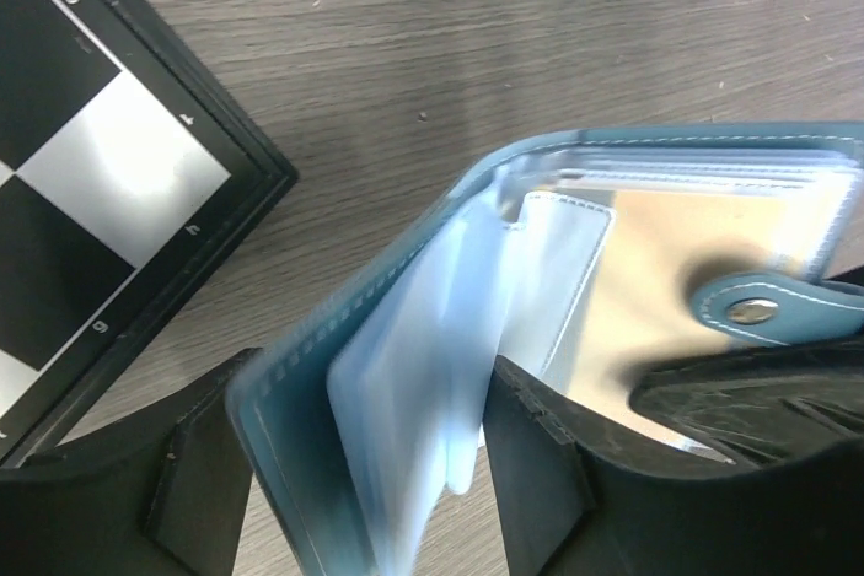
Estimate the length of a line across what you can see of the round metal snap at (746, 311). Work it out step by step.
Actual size ≈ 1.1 cm
Endpoints: (728, 311), (777, 311)
Size in the image = 777 − 728 = 49 px
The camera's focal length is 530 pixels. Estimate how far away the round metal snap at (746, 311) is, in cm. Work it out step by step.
Depth = focal length × actual size ÷ size in the image = 530 × 1.1 ÷ 49 = 11.9 cm
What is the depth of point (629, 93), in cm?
25.9
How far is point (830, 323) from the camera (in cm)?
12.3
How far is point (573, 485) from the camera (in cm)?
7.9
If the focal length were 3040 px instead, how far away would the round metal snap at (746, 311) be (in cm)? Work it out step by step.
Depth = focal length × actual size ÷ size in the image = 3040 × 1.1 ÷ 49 = 68.2 cm
